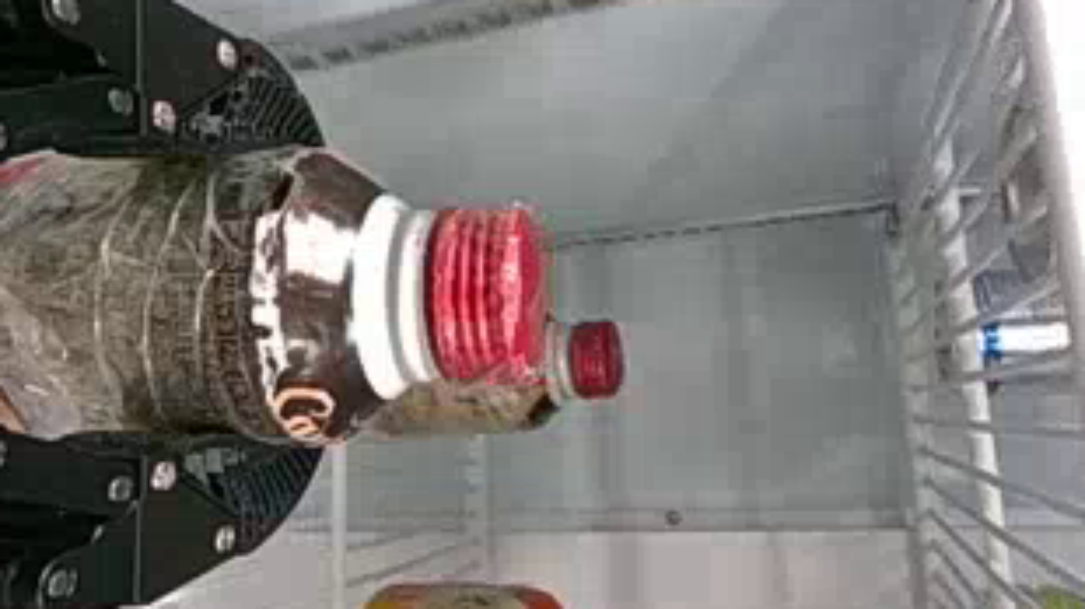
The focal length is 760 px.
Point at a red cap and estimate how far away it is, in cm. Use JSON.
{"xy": [596, 344], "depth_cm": 35.8}
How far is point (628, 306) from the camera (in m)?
0.519
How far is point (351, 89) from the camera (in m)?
0.272
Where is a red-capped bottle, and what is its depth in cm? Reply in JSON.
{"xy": [446, 407], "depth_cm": 36.5}
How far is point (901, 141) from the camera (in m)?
0.354
